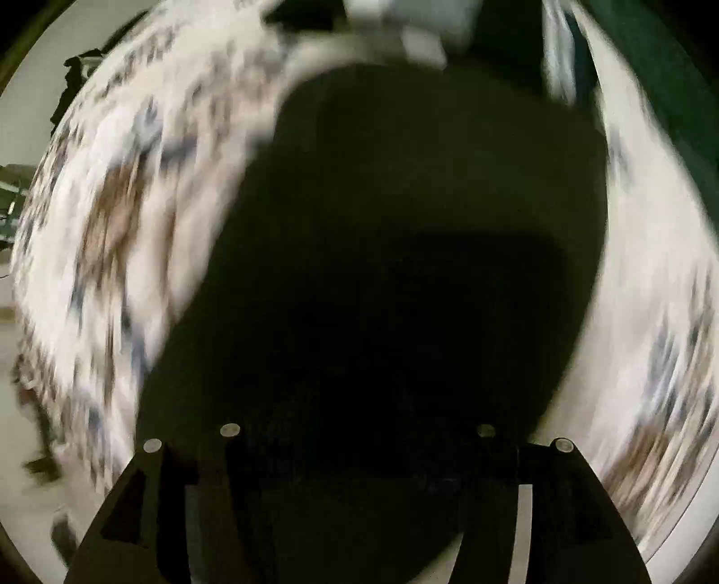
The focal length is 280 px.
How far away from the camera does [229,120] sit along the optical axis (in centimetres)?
20.2

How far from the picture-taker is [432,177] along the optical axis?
181 mm

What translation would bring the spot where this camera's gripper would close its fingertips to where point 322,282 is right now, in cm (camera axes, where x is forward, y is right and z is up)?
(5.9, -2.8, 5.4)

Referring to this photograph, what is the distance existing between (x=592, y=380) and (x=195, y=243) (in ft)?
1.148

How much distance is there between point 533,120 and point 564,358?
20.2 cm

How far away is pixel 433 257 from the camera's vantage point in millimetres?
181

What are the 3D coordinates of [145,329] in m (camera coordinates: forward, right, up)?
(0.204, -0.203, -0.020)

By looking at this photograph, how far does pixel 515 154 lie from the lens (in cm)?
17.2

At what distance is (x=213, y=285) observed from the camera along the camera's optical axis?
197 mm

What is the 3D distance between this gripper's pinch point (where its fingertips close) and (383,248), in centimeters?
9.6

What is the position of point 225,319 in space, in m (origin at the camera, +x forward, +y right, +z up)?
(0.194, -0.104, -0.008)

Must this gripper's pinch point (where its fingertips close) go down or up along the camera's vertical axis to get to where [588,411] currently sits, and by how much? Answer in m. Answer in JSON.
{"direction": "down", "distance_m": 0.050}

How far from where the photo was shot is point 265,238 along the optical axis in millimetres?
194

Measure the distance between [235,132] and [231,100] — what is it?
0.173 ft

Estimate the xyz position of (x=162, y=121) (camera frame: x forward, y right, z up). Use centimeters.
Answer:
(21.0, -23.7, 22.1)

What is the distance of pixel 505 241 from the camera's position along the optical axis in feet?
0.574

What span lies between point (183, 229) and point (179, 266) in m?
0.033

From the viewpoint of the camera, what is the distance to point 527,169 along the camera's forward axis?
17.2 cm

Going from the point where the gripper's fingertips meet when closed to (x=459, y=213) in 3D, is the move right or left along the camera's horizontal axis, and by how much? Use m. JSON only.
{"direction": "right", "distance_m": 0.067}

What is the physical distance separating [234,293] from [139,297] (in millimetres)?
117

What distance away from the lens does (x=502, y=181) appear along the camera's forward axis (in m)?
0.175

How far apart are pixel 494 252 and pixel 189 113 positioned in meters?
0.333
